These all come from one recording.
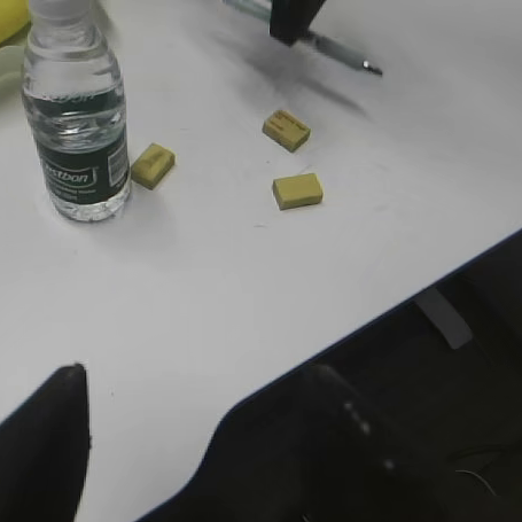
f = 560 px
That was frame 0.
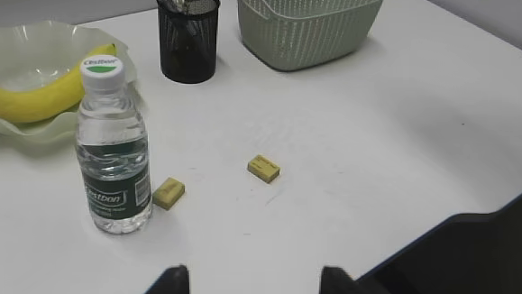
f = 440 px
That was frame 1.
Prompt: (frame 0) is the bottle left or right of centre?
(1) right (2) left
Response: 2

